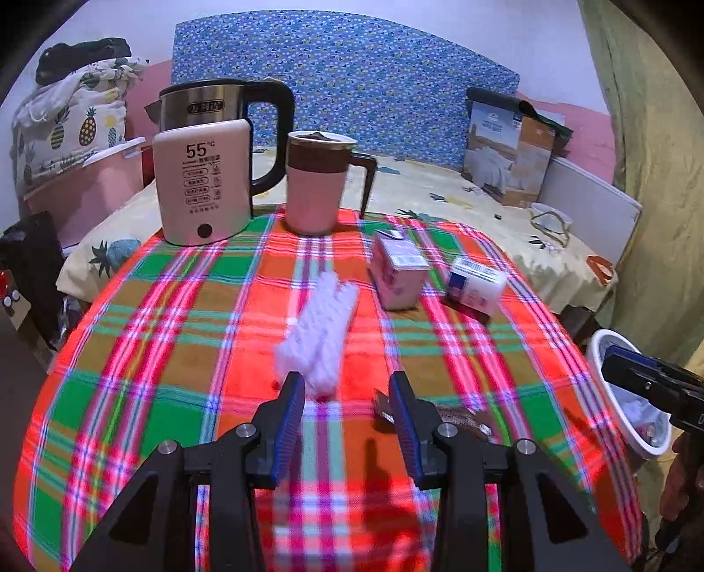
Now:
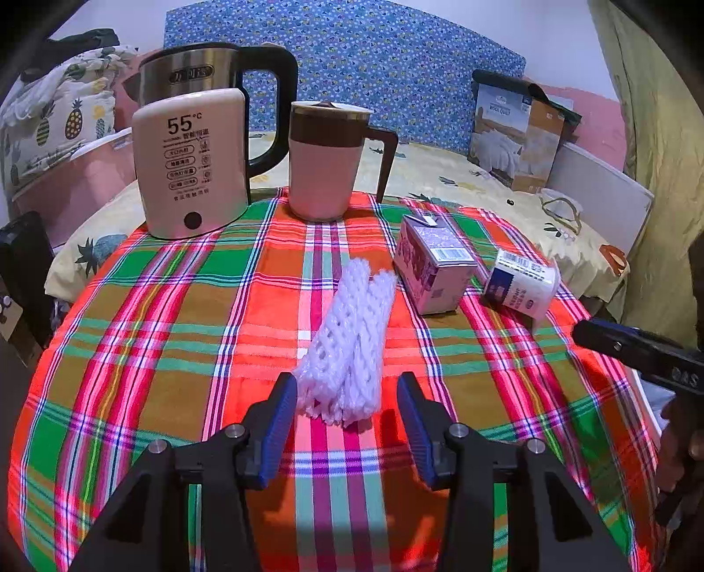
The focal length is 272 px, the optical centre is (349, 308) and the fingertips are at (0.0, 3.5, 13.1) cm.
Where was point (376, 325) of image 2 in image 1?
[341, 322]
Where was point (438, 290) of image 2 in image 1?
[398, 289]
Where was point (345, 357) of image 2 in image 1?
[315, 344]
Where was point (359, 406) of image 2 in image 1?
[324, 380]
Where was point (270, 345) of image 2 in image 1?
[265, 327]
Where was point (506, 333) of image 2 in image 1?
[461, 326]
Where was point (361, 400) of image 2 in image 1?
[326, 375]
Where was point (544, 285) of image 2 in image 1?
[494, 286]
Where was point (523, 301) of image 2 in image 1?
[477, 300]
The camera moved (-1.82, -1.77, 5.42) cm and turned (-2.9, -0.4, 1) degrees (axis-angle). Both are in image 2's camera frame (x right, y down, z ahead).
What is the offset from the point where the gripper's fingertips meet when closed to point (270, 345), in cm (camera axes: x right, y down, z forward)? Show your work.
Match in image 1: (265, 327)
Lens distortion: small
Corrected for the turn = (265, 327) rotated by (2.9, 0.4, -1) degrees = (267, 315)
Disparity in y = 315 - 345 = -30 px
Pixels from centre = 315 - 308 = 7 px
Depth = (focal length * move down - pixels from centre * move ahead) / disparity = (272 * (-1.77) - 7 * 5.42) / (-30) = (-481.44 - 37.94) / (-30) = -519.38 / (-30) = 17.3 cm
Right of the camera ~ -5.2 cm
Down from the camera ~ 2.4 cm
From the fingertips = (right, down, depth) - fingertips = (-5.2, 2.4, 17.3) - (0.0, 3.5, 13.1) = (-5.2, -1.1, 4.2) cm
Would closing now pinch that exact spot? no
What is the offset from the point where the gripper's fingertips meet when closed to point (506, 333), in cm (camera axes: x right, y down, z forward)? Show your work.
Match in image 1: (461, 326)
Lens distortion: too large to triangulate
Estimated depth ~ 20.2 cm
Right of the camera ~ 13.3 cm
Down from the camera ~ 2.1 cm
From the fingertips = (right, down, depth) - fingertips = (13.3, 2.1, 20.2) - (0.0, 3.5, 13.1) = (13.3, -1.4, 7.1) cm
Would closing now pinch that exact spot? no
